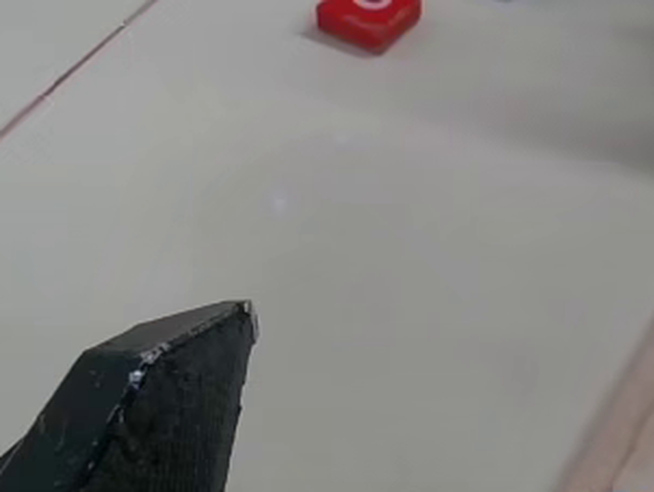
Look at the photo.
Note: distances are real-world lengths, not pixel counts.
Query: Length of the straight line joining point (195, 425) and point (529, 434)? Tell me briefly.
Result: A string stretched from point (195, 425) to point (529, 434) would measure 13.7cm.
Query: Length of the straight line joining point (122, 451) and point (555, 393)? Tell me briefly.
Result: A string stretched from point (122, 451) to point (555, 393) would measure 16.1cm.
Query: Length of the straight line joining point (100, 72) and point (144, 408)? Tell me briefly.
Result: A string stretched from point (100, 72) to point (144, 408) would measure 26.6cm.
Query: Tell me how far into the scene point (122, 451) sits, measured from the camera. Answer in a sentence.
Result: The distance from the camera to point (122, 451) comes out to 7.1cm.
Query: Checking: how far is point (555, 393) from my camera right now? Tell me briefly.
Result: The range from the camera to point (555, 393) is 21.2cm.
